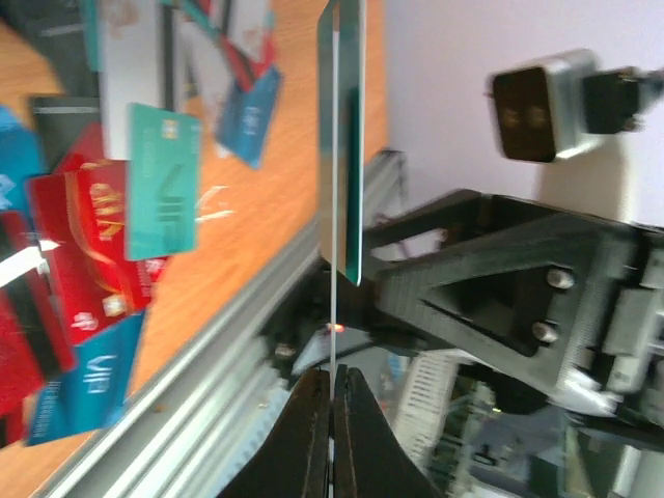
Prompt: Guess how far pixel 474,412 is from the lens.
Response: 340 centimeters

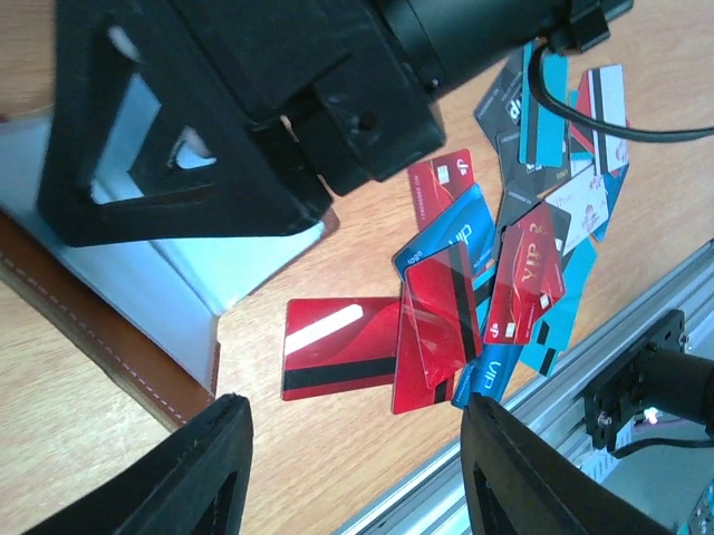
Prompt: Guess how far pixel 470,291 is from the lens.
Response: 29 centimeters

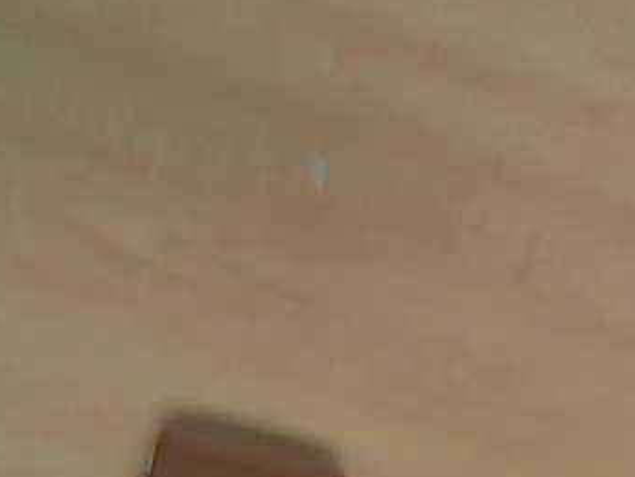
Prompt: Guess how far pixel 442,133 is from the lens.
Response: 37 centimeters

